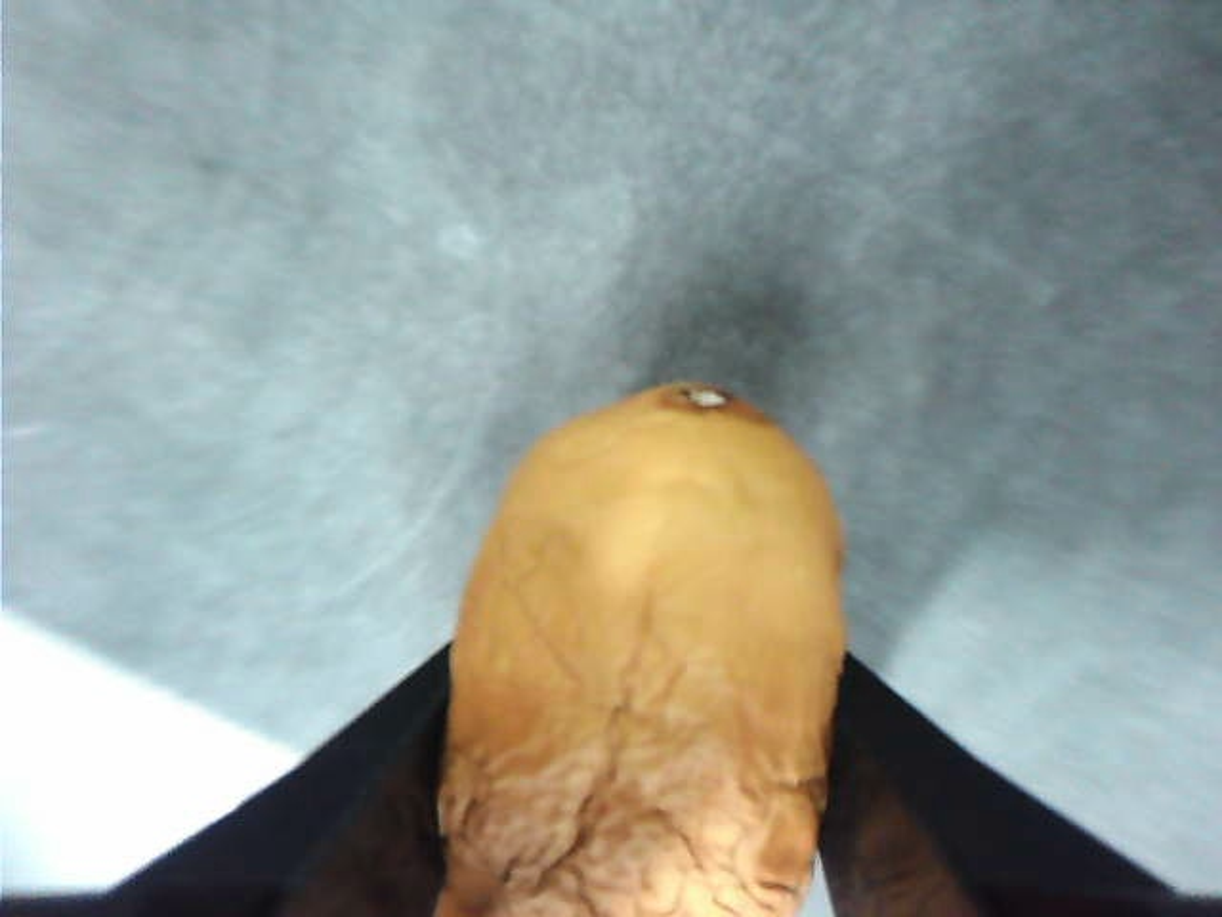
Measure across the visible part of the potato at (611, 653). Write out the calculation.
Physical size ≈ 4.2 cm
Endpoints: (456, 640), (838, 674)
Apparent size = √((838 - 456)² + (674 - 640)²) = 384 px
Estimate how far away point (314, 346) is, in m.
0.150
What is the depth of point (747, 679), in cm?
8.3
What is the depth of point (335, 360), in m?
0.151
